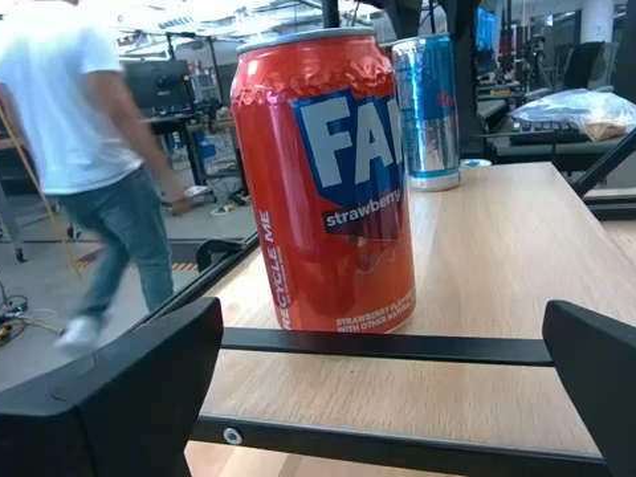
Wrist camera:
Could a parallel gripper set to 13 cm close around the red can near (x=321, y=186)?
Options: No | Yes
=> Yes
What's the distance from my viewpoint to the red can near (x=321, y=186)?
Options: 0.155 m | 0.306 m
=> 0.155 m
